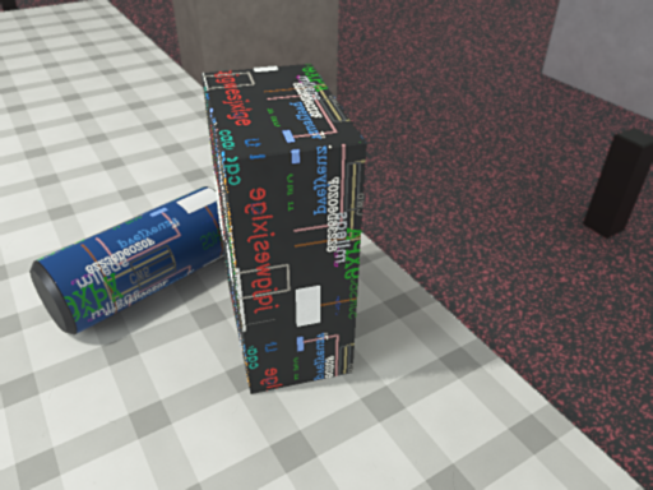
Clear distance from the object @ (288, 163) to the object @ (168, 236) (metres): 0.014 metres
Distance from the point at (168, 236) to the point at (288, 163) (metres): 0.162 metres
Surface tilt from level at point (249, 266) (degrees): 90°
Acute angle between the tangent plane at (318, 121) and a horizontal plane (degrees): 0°
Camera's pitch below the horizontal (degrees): 38°
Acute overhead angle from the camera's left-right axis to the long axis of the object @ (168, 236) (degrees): 44°
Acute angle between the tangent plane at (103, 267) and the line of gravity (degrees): 48°
